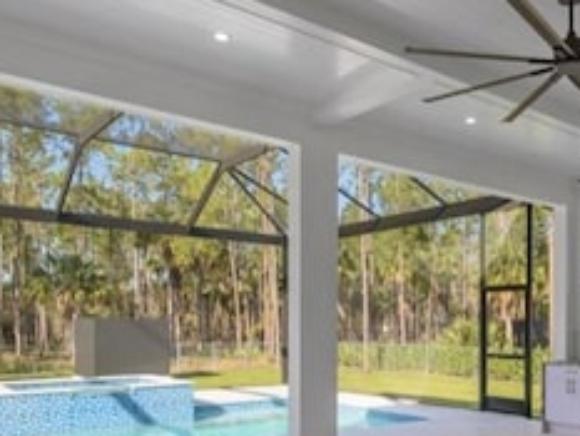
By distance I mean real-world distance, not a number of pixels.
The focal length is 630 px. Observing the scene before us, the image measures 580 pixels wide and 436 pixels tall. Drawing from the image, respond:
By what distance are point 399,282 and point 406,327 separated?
2.83 feet

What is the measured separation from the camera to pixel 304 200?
5.45 meters

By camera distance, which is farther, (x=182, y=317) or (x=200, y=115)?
(x=182, y=317)

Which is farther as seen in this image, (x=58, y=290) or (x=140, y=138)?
(x=58, y=290)

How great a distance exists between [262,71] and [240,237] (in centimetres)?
590

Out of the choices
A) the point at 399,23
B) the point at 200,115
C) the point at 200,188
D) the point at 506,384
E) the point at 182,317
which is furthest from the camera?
the point at 182,317

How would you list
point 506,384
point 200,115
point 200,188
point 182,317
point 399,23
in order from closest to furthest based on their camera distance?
point 399,23, point 200,115, point 506,384, point 200,188, point 182,317

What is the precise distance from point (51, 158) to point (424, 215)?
6.40 m

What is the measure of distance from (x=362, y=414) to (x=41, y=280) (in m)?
6.31

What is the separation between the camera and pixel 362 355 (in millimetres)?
12353

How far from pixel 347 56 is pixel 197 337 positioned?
1047cm

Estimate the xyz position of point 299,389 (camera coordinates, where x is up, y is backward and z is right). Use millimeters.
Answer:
(-1429, -5154, 110)

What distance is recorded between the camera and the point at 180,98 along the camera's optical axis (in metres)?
5.01

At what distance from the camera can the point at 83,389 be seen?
10.2 meters

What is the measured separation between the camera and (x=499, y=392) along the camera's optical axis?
825 centimetres

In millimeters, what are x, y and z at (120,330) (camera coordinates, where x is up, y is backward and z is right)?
(-1764, -10114, -2382)

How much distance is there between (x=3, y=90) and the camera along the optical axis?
8.84 metres

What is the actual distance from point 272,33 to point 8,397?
7.59 m

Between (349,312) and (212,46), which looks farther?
(349,312)

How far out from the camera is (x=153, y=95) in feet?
16.1

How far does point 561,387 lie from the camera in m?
6.65

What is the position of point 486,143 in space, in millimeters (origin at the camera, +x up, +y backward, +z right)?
(735, -6245, 2003)

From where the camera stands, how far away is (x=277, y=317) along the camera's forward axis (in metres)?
14.9
